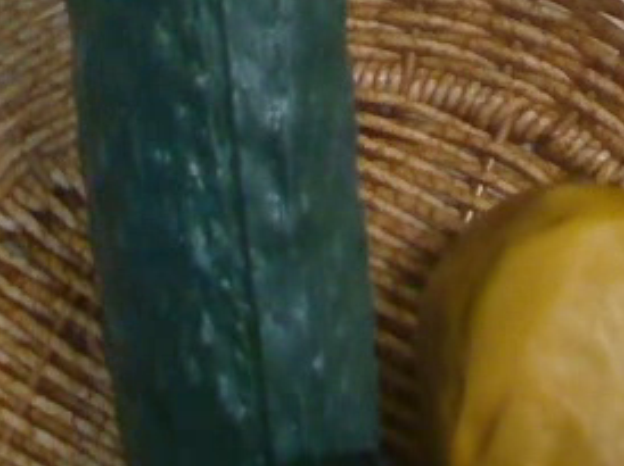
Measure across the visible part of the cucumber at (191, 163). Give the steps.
Physical size ≈ 3.7 cm
Edges: (85, 169), (354, 154)
Size in the image = sqrt((354 - 85)^2 + (169 - 154)^2) = 269 px
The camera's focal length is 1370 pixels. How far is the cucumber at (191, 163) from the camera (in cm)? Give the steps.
Distance from the camera = focal length * physical size / size in the image = 1370 * 3.7 / 269 = 18.8 cm
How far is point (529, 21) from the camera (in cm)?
25.8
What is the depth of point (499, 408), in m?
0.204
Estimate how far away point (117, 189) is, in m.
0.184
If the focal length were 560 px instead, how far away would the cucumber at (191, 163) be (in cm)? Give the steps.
Distance from the camera = focal length * physical size / size in the image = 560 * 3.7 / 269 = 7.7 cm
